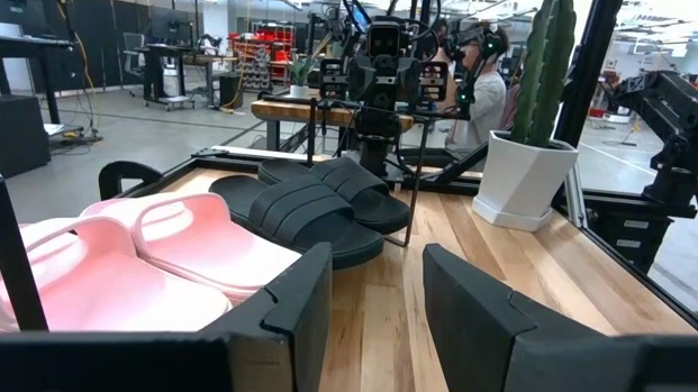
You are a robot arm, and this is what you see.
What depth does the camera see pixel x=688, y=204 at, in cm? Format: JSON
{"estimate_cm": 73.8}

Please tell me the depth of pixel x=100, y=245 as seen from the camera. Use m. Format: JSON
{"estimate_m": 0.304}

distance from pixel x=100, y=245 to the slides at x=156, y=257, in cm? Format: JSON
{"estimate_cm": 5.5}

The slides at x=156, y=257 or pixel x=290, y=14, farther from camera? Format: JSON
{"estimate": "pixel x=290, y=14"}

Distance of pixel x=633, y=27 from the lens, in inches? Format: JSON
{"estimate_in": 179.3}

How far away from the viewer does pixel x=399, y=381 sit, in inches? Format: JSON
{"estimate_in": 11.8}

